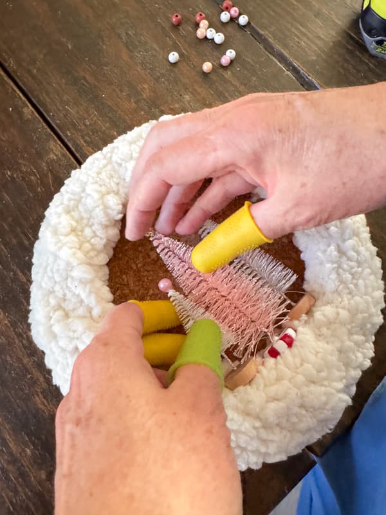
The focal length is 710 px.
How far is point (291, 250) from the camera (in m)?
0.412
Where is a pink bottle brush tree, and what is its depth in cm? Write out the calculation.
Location: (229, 294)
Opposite edges: (150, 237), (281, 321)
Apparent size = sqrt((281 - 150)^2 + (321 - 237)^2) = 156 px
True size: about 8.9 cm
Distance = focal length * true size / apparent size = 710 * 8.9 / 156 = 40.5 cm
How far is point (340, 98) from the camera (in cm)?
31.7
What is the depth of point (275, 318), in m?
0.400
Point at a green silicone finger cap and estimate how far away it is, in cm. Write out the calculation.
Location: (201, 349)
Opposite edges: (169, 383), (216, 324)
Apparent size = sqrt((216 - 169)^2 + (383 - 324)^2) = 75 px
True size: about 3.7 cm
Distance = focal length * true size / apparent size = 710 * 3.7 / 75 = 35.0 cm
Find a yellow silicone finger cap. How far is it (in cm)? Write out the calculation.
Location: (228, 241)
Opposite edges: (193, 266), (255, 222)
Apparent size = sqrt((255 - 193)^2 + (266 - 222)^2) = 76 px
True size: about 3.7 cm
Distance = focal length * true size / apparent size = 710 * 3.7 / 76 = 34.6 cm
